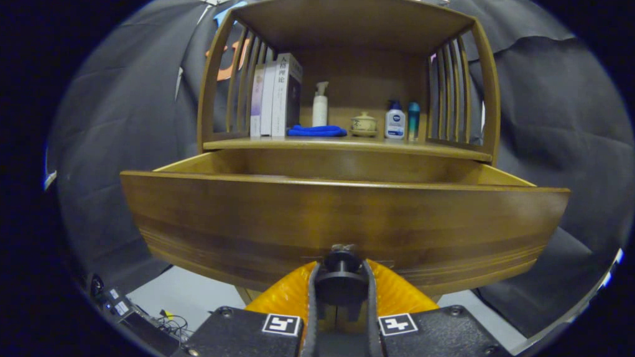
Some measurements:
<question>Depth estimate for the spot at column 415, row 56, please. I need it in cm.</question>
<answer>Approx. 50.3 cm</answer>
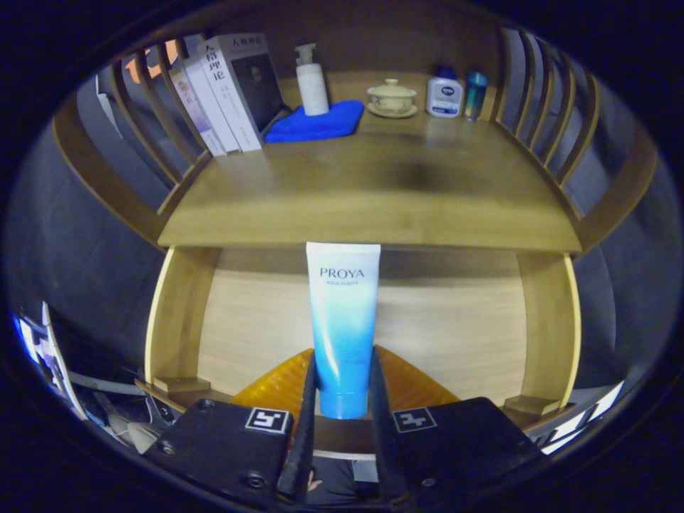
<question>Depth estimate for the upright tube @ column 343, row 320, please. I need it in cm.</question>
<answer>Approx. 11.7 cm</answer>
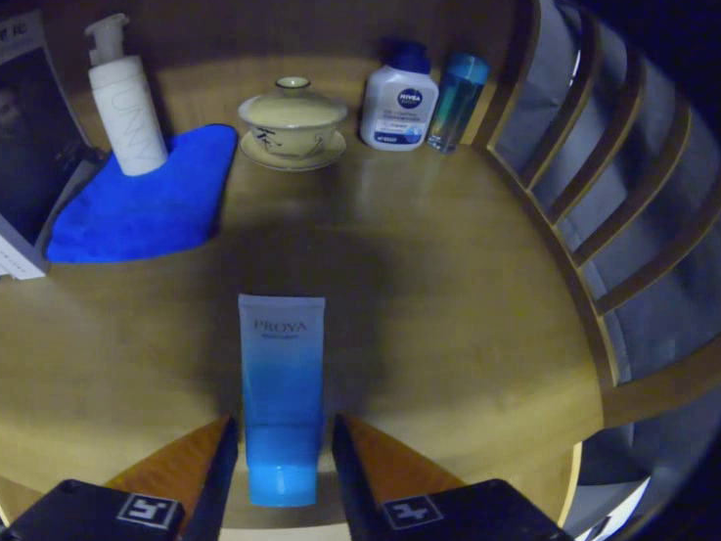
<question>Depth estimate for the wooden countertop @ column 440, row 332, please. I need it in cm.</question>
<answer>Approx. 18.2 cm</answer>
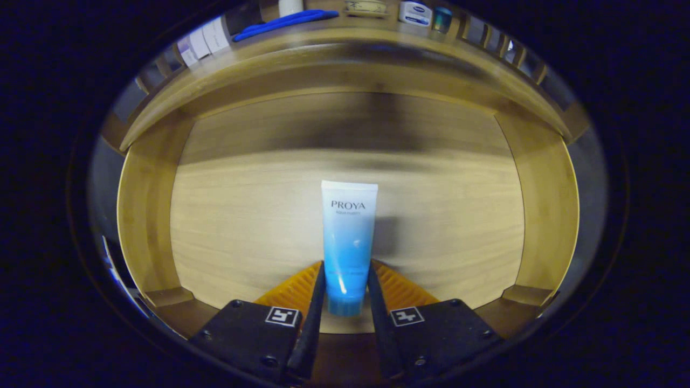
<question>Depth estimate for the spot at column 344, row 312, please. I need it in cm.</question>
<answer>Approx. 11.9 cm</answer>
